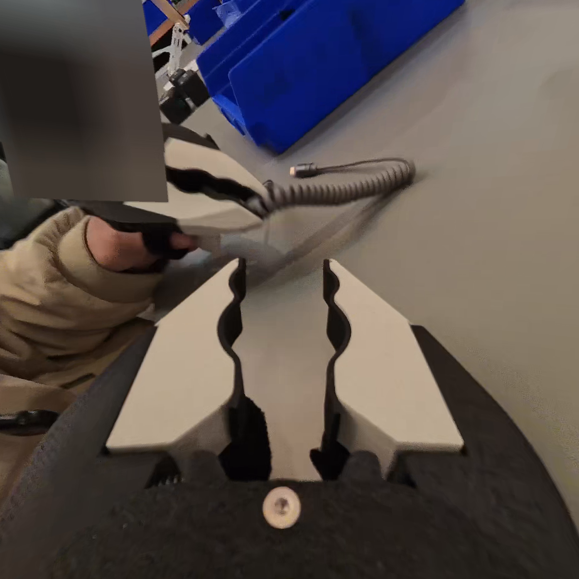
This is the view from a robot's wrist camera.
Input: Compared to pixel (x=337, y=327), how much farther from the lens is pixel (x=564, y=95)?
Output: by 10.9 centimetres
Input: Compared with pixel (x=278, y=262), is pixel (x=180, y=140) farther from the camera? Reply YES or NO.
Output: NO
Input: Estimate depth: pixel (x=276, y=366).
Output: Depth: 21.3 centimetres.
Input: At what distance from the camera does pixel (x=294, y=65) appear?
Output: Roughly 32.0 centimetres from the viewpoint.
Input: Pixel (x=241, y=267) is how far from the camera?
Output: 12.7 centimetres or so.
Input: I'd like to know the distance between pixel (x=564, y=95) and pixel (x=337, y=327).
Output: Just about 24.9 centimetres.
